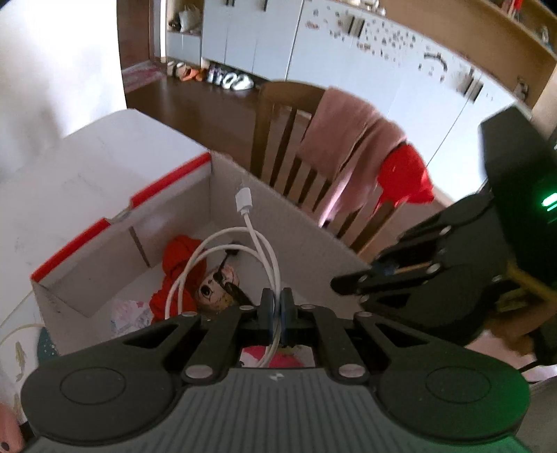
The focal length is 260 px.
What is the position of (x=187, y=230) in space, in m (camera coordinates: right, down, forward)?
(-0.099, -0.002, 0.281)

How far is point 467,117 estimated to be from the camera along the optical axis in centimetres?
114.3

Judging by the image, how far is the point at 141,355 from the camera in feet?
0.200

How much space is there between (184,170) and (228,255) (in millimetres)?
97

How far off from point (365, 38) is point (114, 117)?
60.02 inches

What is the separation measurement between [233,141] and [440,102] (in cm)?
133.5

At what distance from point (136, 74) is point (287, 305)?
9.651ft

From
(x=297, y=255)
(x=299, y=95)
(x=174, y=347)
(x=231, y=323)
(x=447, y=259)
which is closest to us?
(x=174, y=347)

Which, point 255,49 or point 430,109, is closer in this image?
point 430,109

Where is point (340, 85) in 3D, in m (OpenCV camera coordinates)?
(0.431, -0.999, 1.541)

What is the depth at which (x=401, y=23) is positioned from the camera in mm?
1027

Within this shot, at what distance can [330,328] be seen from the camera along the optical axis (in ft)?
0.274

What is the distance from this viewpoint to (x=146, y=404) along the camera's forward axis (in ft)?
0.142

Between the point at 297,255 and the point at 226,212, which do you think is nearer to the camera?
the point at 297,255

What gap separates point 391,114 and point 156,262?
168.6 centimetres

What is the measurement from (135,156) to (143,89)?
2175 mm

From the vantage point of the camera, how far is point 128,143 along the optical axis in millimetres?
380

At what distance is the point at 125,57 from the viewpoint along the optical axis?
198.3cm

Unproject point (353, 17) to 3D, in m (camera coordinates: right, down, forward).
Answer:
(0.474, -1.319, 1.152)

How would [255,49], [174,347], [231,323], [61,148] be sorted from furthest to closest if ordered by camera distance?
1. [255,49]
2. [61,148]
3. [231,323]
4. [174,347]

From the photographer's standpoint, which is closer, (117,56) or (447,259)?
(447,259)

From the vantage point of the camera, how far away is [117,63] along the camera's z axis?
0.833 metres

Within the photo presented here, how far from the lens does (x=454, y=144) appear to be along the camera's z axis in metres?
1.304
